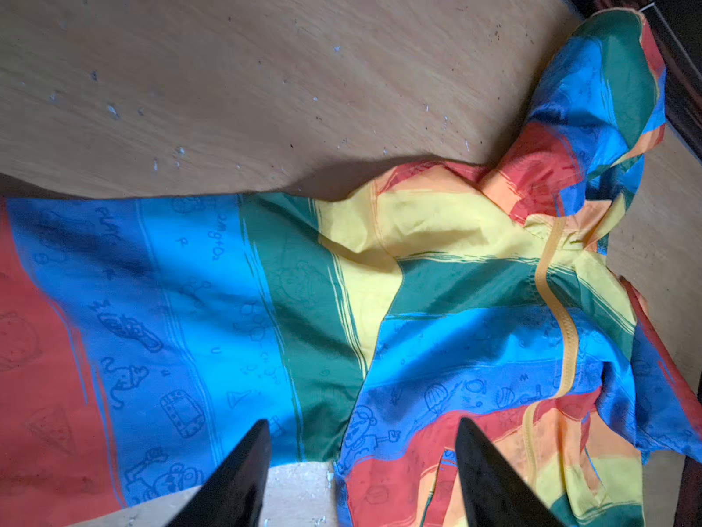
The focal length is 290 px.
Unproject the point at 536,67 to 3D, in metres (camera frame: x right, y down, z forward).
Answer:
(0.208, -0.205, 0.329)

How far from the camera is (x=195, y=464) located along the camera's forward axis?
19.0 cm

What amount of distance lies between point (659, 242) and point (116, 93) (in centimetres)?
71.0

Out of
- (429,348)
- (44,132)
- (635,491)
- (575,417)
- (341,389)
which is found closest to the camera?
(44,132)

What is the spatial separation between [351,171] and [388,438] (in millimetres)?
205

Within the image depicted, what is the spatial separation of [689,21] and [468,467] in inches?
21.25

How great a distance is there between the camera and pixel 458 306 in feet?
0.859

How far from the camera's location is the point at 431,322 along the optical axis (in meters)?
0.253

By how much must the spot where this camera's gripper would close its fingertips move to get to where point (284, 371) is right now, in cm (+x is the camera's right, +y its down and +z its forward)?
(-4.8, 2.1, 11.3)

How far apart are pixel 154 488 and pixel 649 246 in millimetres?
673

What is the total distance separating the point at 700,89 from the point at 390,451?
60.5 cm

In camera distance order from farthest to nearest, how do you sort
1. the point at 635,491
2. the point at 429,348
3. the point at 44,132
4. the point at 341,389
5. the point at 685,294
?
the point at 685,294 > the point at 635,491 > the point at 429,348 > the point at 341,389 > the point at 44,132

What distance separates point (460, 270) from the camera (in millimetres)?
271

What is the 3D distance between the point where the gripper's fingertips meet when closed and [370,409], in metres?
0.155

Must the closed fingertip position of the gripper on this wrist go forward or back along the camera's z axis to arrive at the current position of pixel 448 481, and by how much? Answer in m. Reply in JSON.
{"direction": "back", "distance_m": 0.024}

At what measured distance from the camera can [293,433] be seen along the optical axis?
210 millimetres

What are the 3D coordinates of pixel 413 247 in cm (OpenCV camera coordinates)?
(5.3, -1.3, 24.8)

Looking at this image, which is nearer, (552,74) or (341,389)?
(341,389)

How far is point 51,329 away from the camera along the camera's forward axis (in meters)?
0.159

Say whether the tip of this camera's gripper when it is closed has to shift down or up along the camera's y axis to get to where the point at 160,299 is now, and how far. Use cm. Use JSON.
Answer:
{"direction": "up", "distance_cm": 3.0}

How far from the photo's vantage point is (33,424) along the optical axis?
0.160 meters

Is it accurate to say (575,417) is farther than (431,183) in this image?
Yes

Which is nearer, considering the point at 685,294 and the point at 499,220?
the point at 499,220

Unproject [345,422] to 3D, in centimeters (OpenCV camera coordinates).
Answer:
(-0.4, 11.5, 22.8)

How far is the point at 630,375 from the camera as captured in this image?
321 millimetres

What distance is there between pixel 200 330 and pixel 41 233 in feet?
0.308

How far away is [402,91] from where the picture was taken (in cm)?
25.6
